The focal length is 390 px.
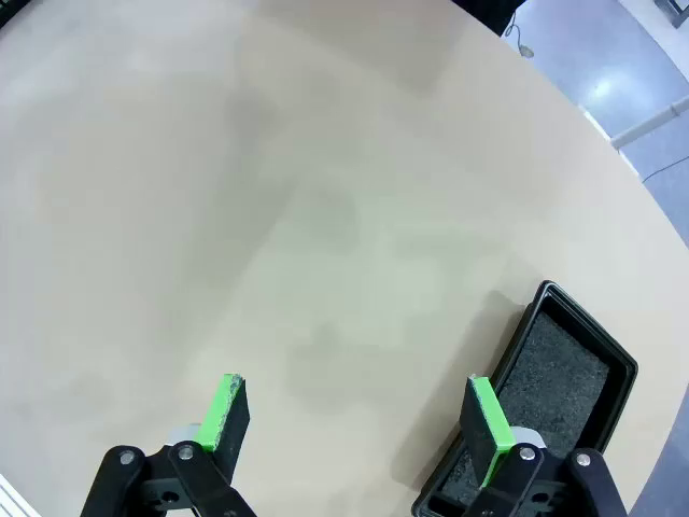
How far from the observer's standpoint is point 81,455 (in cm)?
20.7

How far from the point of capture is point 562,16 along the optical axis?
1467 mm

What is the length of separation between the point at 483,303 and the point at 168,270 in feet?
0.737

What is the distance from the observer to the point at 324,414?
24.4 cm

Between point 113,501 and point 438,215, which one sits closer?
point 113,501

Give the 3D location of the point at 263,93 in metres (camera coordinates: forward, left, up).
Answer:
(0.271, 0.063, 0.132)

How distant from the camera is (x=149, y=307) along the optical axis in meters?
0.234

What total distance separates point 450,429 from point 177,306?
0.208 metres

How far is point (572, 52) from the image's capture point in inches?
55.90

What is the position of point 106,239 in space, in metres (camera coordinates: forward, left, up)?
(0.235, 0.168, 0.019)

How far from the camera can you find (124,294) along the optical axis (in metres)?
0.232

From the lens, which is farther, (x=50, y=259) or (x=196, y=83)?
(x=196, y=83)

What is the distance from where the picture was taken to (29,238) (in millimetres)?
223

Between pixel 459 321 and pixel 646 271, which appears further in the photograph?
pixel 646 271

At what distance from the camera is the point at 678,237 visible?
335 millimetres

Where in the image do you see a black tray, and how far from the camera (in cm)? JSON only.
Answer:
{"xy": [559, 376], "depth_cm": 26.5}

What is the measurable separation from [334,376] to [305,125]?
179 millimetres

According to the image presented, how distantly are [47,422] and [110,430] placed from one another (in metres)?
0.056
